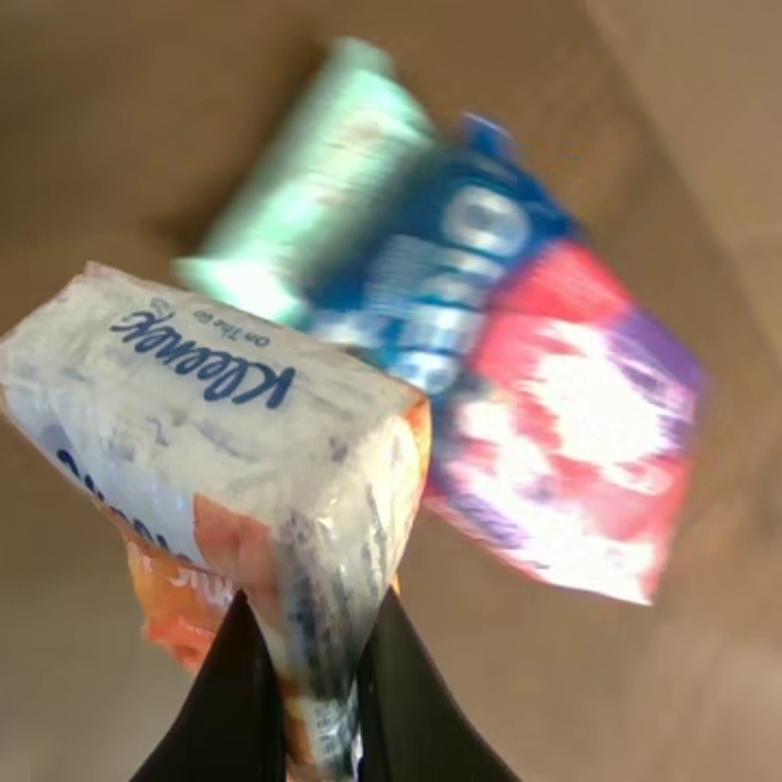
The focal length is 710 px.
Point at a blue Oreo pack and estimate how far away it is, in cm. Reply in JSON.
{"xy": [474, 220], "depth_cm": 26.6}
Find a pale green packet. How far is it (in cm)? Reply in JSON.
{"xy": [355, 142], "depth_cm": 28.4}
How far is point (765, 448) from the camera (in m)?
0.438
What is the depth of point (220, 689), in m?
0.068
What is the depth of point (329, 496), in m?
0.070
